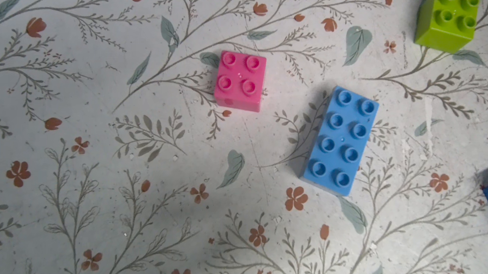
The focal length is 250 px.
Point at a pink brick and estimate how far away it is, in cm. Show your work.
Location: (241, 71)
Endpoints: (217, 77), (263, 85)
Size in the image = √((263 - 217)² + (85 - 77)²) = 47 px
Physical size ≈ 3.1 cm
Distance = focal length · physical size / size in the image = 250 · 3.1 / 47 = 16.5 cm
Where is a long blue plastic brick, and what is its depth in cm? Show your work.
Location: (336, 152)
Endpoints: (323, 188), (359, 95)
Size in the image = √((359 - 323)² + (188 - 95)²) = 100 px
Physical size ≈ 6.4 cm
Distance = focal length · physical size / size in the image = 250 · 6.4 / 100 = 16.0 cm
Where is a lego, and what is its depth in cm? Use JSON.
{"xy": [449, 10], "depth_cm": 17.6}
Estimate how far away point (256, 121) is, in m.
0.187
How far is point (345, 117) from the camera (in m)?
0.168
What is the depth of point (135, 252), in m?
0.173
